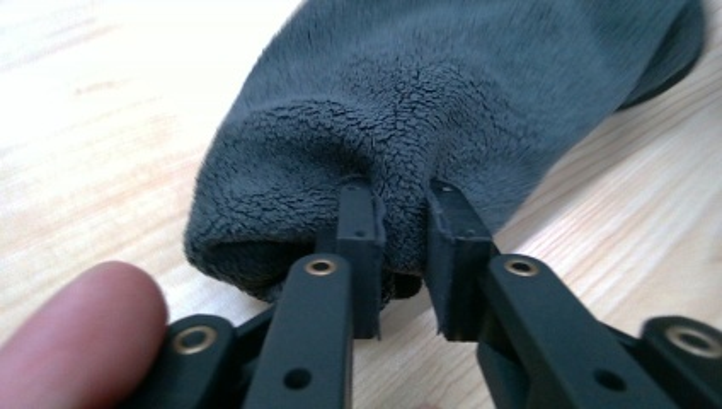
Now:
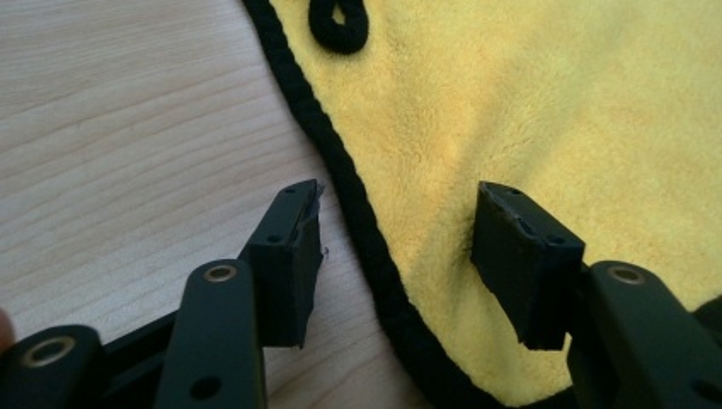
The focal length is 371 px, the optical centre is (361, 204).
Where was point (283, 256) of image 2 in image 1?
on the gripper
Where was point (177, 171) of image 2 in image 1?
out of view
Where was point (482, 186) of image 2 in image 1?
on the gripper
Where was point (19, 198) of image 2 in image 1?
out of view
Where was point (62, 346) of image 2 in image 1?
on the gripper
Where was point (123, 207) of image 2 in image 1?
out of view
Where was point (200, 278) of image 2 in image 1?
on the gripper
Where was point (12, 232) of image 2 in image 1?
out of view
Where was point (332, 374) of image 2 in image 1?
out of view
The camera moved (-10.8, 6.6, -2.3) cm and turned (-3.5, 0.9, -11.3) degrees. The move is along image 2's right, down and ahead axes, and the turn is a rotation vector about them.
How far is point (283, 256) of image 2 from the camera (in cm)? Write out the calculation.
In image 1: it moves with the camera, so can't triangulate
Estimated depth ≈ 7.1 cm
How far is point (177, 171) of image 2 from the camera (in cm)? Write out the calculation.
In image 1: out of view, so can't triangulate
Estimated depth ≈ 11.9 cm
